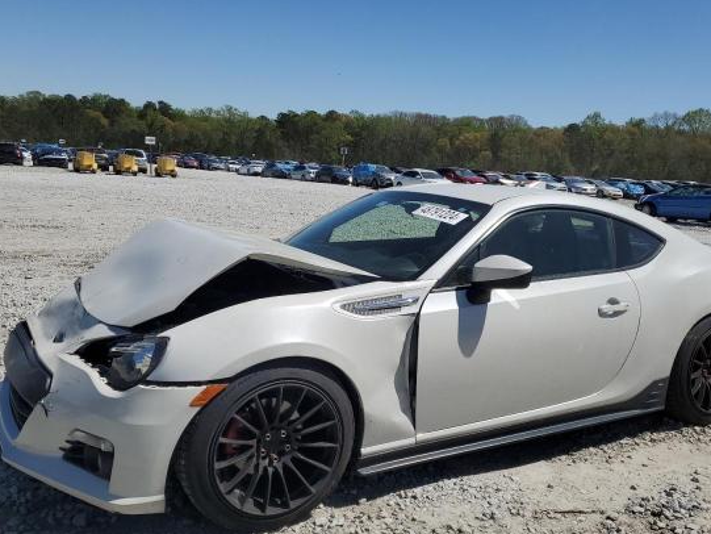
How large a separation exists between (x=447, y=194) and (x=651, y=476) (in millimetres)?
1954

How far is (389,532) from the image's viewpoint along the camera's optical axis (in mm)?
2991

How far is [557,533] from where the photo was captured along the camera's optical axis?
3041 millimetres

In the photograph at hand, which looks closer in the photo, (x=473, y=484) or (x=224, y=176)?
(x=473, y=484)

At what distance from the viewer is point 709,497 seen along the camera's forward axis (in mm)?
3408

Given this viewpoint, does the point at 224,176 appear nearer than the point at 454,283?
No

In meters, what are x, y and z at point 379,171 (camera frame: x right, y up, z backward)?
(1.83, 7.30, -52.41)

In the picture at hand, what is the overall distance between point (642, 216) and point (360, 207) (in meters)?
1.77

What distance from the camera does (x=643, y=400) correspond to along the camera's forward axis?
393cm

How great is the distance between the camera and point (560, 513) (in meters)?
3.21

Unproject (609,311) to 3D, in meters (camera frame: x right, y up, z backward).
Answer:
(1.38, -0.24, -3.67)

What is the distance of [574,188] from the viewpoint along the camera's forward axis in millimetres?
49708

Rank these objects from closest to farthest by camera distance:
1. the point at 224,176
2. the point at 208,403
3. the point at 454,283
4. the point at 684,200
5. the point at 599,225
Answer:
the point at 208,403, the point at 454,283, the point at 599,225, the point at 684,200, the point at 224,176

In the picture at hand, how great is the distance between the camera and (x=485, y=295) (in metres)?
3.27

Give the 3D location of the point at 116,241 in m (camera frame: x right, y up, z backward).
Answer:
(-3.96, 0.42, -11.41)

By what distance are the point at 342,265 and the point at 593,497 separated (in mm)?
1731

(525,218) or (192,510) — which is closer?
(192,510)

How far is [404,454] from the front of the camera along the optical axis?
3.16 metres

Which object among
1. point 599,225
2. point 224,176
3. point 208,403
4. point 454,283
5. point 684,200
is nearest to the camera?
point 208,403

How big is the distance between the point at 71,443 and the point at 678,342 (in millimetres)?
3308

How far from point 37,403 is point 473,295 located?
1964 millimetres

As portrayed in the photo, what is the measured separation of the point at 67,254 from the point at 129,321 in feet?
24.5

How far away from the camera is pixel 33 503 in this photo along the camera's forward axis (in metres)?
3.05
